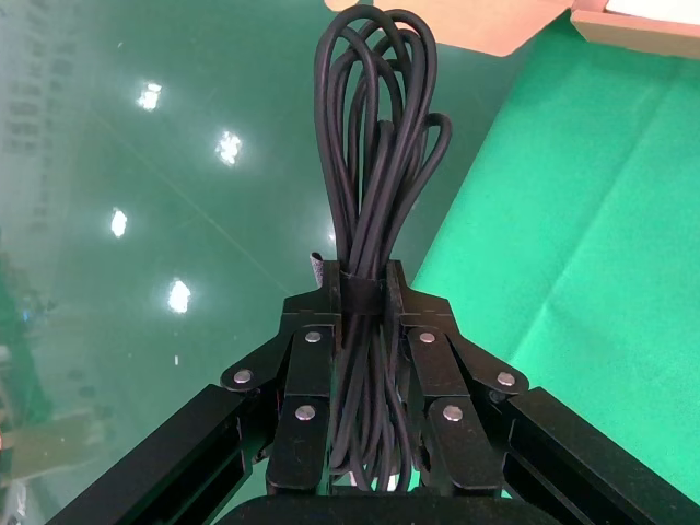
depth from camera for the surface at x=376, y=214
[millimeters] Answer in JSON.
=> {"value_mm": 157}
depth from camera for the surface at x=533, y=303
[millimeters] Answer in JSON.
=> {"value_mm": 358}
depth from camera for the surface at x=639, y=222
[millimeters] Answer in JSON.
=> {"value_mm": 319}
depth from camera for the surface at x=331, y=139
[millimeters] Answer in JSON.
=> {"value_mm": 159}
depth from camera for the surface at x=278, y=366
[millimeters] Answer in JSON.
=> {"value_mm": 112}
